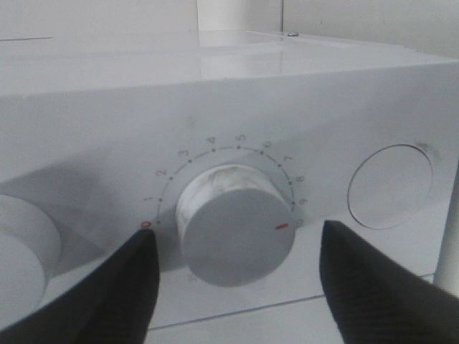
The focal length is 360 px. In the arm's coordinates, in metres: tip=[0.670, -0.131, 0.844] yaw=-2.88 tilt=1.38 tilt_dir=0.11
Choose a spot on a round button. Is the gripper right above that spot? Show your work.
Round button: pixel (391, 186)
Spot straight below the gripper: (230, 251)
Gap right in the image ~ -0.006 m (as if seen from straight overhead; perspective puts the point's pixel right of the landing spot)
Gap up in the image ~ 0.018 m
Image right, in the arm's axes = (cos(yaw), sin(yaw)) = (cos(-2.88), sin(-2.88)) = (-0.966, -0.259)
Image up, in the arm's axes = (-sin(yaw), cos(yaw)) = (0.259, -0.966)
Move = gap right * image right + gap up * image up = -0.006 * (-0.966, -0.259) + 0.018 * (0.259, -0.966) = (0.010, -0.016) m
Goal = tip + move = (0.670, -0.131) + (0.010, -0.016) = (0.680, -0.147) m
Distance to move = sqrt(0.010**2 + (-0.016)**2) = 0.019 m
Lined up (within 0.02 m)? 0.019 < 0.02, so yes
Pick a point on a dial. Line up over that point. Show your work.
Dial: pixel (233, 228)
Spot straight below the gripper: (230, 251)
Gap right in the image ~ 0.007 m
Gap up in the image ~ 0.012 m
Image right, in the arm's axes = (cos(yaw), sin(yaw)) = (cos(-2.88), sin(-2.88)) = (-0.966, -0.259)
Image up, in the arm's axes = (-sin(yaw), cos(yaw)) = (0.259, -0.966)
Move = gap right * image right + gap up * image up = 0.007 * (-0.966, -0.259) + 0.012 * (0.259, -0.966) = (-0.004, -0.013) m
Goal = tip + move = (0.670, -0.131) + (-0.004, -0.013) = (0.666, -0.144) m
Distance to move = sqrt((-0.004)**2 + (-0.013)**2) = 0.014 m
Lined up already (within 0.02 m)? 0.014 < 0.02, so yes
